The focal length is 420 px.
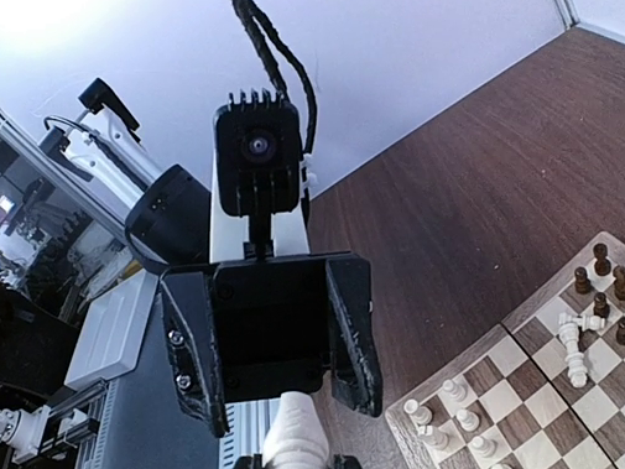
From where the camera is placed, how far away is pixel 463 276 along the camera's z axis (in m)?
0.465

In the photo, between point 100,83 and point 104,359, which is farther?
point 104,359

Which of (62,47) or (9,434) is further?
(9,434)

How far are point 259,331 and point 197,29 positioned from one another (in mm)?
606

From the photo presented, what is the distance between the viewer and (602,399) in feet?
0.852

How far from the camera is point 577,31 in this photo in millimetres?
615

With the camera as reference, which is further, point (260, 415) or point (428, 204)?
point (428, 204)

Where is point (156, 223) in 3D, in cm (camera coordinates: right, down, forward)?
(-9.8, -0.8, 25.2)

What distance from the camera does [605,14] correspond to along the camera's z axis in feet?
1.799

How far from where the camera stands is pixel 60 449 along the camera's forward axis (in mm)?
767

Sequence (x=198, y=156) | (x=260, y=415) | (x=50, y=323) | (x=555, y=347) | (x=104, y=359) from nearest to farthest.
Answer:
1. (x=555, y=347)
2. (x=260, y=415)
3. (x=198, y=156)
4. (x=104, y=359)
5. (x=50, y=323)

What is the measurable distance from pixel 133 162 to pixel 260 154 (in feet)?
0.715

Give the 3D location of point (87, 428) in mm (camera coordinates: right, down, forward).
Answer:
(-469, 405, 725)

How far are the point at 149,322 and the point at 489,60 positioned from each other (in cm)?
89.7

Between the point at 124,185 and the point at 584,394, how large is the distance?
426mm

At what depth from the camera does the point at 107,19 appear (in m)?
0.591

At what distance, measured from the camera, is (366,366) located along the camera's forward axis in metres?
0.140

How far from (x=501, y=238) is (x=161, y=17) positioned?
0.615 m

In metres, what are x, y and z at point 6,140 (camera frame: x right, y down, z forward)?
(-0.605, -0.196, 0.669)

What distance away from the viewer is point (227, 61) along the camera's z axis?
0.669m

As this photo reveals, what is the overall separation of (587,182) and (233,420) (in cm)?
54.7

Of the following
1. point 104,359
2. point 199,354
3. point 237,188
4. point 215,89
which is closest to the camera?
point 199,354

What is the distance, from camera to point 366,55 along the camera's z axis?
2.280ft
